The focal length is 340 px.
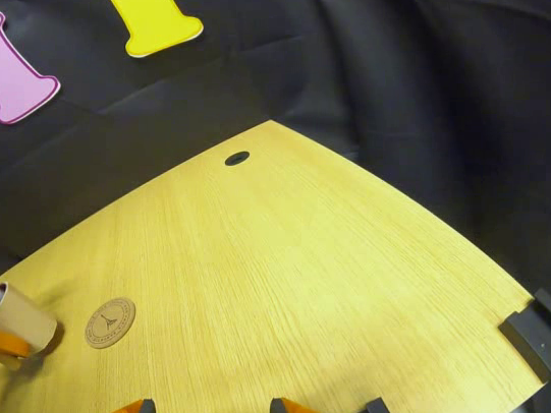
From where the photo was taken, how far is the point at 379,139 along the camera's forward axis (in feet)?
2.27

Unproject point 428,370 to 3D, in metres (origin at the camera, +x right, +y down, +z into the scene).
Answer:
(0.119, 0.124, 0.192)

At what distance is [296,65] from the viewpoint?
714 millimetres

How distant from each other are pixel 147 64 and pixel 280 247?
518mm

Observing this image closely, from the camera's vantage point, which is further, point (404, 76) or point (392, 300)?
point (404, 76)

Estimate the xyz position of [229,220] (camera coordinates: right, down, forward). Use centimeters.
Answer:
(-6.5, 2.2, 46.4)

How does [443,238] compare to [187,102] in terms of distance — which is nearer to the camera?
[443,238]

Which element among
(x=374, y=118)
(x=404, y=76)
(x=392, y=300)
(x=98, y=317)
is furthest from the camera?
(x=374, y=118)

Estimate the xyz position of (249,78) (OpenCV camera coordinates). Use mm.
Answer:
(-44, -332, 696)

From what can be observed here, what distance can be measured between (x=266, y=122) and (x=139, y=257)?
1.554ft

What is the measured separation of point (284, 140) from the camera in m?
0.63

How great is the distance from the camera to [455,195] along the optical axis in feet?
2.03

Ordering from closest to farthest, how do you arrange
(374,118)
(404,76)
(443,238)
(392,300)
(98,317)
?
(392,300) < (443,238) < (98,317) < (404,76) < (374,118)

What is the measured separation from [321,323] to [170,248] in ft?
0.93

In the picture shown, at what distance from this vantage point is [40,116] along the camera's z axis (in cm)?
53.4

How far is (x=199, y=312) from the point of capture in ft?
1.07

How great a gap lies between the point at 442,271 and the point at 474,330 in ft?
0.23

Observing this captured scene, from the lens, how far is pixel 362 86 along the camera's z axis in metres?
0.65

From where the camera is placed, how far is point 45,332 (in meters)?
0.34

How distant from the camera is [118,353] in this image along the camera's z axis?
1.013 feet

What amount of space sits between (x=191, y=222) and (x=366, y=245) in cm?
28.8

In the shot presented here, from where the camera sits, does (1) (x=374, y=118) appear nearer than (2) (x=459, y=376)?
No

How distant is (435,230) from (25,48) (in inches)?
29.92
